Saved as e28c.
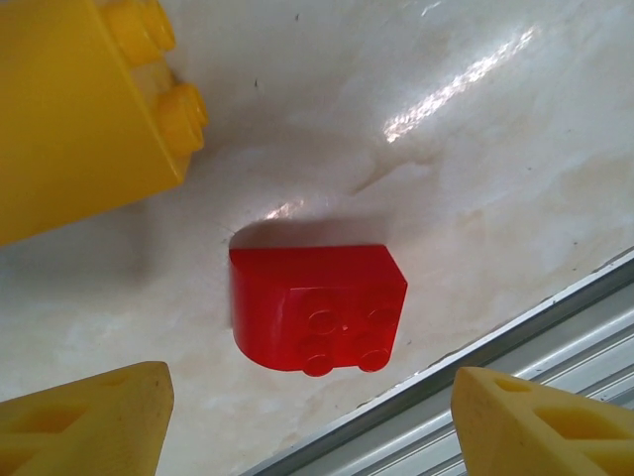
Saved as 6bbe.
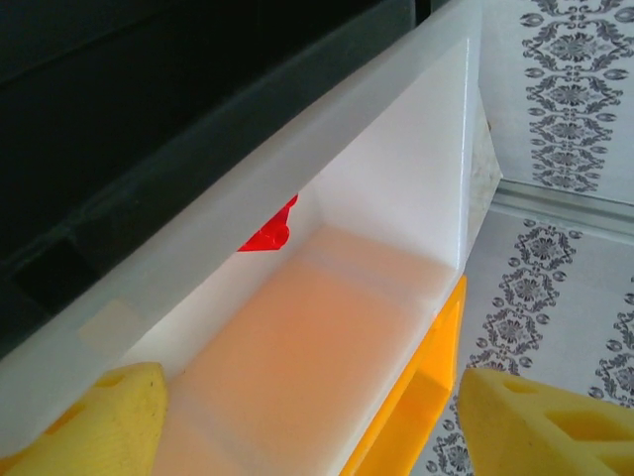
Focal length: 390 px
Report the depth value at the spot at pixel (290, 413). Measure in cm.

about 15 centimeters

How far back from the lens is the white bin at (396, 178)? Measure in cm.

about 16 centimeters

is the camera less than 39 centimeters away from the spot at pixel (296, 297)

yep

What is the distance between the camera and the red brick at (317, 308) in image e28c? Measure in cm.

about 10 centimeters

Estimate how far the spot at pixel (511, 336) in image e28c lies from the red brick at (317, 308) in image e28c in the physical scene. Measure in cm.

about 11 centimeters

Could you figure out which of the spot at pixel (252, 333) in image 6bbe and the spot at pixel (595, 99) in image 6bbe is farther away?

the spot at pixel (595, 99) in image 6bbe

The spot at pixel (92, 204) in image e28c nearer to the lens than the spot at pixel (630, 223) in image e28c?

yep

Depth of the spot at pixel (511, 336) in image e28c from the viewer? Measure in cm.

about 17 centimeters

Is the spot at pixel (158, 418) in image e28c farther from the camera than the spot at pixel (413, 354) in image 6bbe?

nope

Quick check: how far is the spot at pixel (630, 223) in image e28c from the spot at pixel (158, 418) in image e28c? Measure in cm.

about 16 centimeters

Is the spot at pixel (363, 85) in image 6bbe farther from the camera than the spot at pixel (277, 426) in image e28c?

nope

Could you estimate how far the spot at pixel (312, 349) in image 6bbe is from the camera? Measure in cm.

about 16 centimeters

